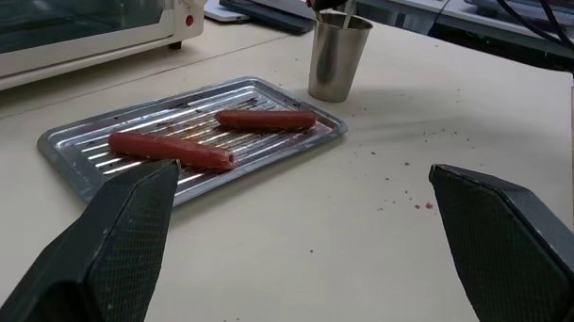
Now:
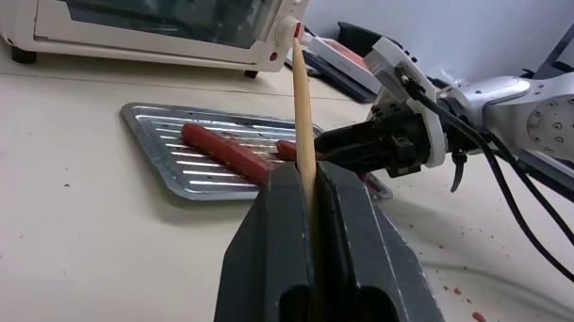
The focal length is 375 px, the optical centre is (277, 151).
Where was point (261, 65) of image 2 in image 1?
[180, 34]
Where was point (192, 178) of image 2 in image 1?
hidden
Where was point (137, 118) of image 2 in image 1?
[57, 146]
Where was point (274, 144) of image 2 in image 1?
[214, 117]
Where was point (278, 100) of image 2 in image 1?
[211, 64]
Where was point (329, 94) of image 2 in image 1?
[265, 37]
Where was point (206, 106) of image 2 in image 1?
[134, 101]
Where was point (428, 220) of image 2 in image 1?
[391, 142]
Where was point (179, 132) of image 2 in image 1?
[107, 145]
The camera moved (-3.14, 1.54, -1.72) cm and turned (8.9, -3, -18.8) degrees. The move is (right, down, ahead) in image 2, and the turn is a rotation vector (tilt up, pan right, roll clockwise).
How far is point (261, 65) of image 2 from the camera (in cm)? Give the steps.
In image 1: (180, 34)
Lens distortion: small
Without the rotation = (180, 34) rotated by (-8.9, 3, 18.8) degrees = (235, 75)
Disparity in x = 235 - 261 = -26 px
Pixels from centre = 235 - 277 = -42 px
Depth = (focal length * move right - pixels from centre * move ahead) / disparity = (375 * (-3.14) - (-42) * (-1.72)) / (-26) = (-1177.5 - 72.24) / (-26) = -1249.74 / (-26) = 48.1 cm
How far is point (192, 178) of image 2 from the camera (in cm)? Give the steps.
In image 1: hidden, so can't triangulate
Estimated depth: about 25.8 cm
